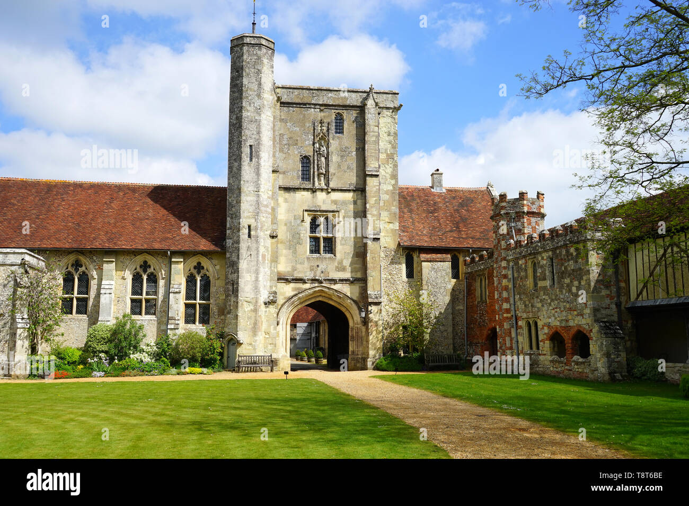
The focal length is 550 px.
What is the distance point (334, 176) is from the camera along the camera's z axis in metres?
29.1

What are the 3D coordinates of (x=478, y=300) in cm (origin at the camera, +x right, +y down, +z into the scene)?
(680, 240, 2781)

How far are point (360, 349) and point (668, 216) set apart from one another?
1751 cm

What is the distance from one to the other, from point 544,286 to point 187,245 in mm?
16575

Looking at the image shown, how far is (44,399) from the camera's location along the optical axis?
1459 centimetres

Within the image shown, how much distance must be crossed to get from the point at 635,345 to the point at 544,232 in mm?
5413

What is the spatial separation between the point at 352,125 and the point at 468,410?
787 inches

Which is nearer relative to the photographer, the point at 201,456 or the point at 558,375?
the point at 201,456

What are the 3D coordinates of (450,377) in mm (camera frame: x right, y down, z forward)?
(4210, 4923, 21781)

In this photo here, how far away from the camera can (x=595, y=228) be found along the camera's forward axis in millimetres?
15570

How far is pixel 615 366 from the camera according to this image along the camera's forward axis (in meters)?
18.5

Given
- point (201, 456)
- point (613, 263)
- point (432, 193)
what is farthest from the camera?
point (432, 193)

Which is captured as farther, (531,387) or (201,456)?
(531,387)

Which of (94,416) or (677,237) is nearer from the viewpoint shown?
(94,416)

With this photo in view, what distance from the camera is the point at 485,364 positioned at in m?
26.1

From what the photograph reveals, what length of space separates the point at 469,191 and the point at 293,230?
12159 millimetres

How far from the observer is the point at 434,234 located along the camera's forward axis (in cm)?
2994

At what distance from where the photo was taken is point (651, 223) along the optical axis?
12922 millimetres

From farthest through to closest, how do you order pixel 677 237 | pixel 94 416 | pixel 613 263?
pixel 613 263 → pixel 677 237 → pixel 94 416

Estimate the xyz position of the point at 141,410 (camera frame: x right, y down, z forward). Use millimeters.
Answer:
(-4568, 3565, 12391)

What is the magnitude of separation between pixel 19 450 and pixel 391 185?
23722 mm

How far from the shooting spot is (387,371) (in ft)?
86.5

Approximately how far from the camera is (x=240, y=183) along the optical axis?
26.8 metres
